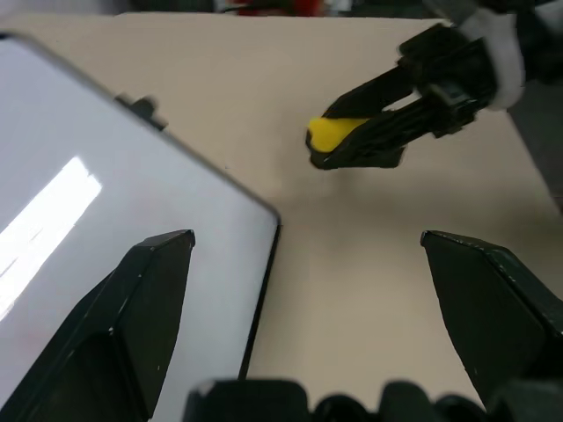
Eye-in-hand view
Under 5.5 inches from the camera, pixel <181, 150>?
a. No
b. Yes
a
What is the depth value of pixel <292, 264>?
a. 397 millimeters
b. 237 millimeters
b
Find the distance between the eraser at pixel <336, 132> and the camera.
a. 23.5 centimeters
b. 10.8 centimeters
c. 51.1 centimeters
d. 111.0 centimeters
a
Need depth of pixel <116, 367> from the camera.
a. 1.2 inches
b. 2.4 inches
b
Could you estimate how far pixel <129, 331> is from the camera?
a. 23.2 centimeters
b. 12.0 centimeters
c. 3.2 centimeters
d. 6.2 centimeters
d
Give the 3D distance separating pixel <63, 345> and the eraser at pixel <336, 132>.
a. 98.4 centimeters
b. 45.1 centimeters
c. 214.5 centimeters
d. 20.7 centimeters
d
